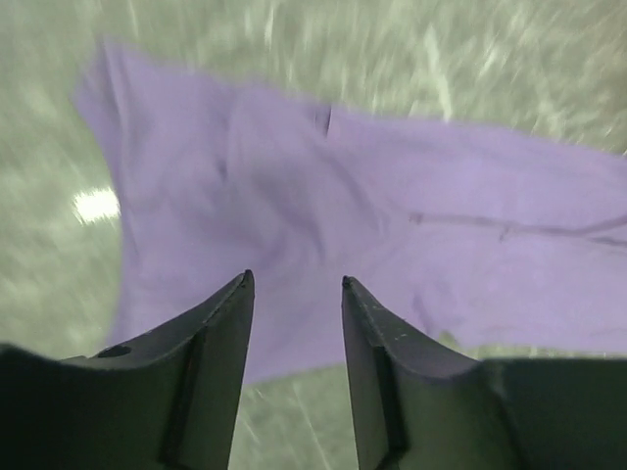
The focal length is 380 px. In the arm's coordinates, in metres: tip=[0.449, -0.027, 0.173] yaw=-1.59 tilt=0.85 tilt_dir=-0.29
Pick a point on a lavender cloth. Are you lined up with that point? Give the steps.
Lavender cloth: at (486, 232)
Going straight down, the gripper lands at: (248, 246)
Offset right in the image: about 0.224 m
Offset up in the image: about 0.008 m
Image right, in the arm's axes = (cos(yaw), sin(yaw)) = (cos(-1.59), sin(-1.59)) = (-0.019, -1.000)
Image up, in the arm's axes = (-sin(yaw), cos(yaw)) = (1.000, -0.019)
Move = offset right * image right + offset up * image up = 0.224 * (-0.019, -1.000) + 0.008 * (1.000, -0.019) = (0.004, -0.224) m
Target = tip + move = (0.449, -0.027) + (0.004, -0.224) = (0.453, -0.251) m
Distance to move = sqrt(0.004^2 + (-0.224)^2) = 0.224 m
Lined up (within 0.02 m)? 0.224 >= 0.02, so no
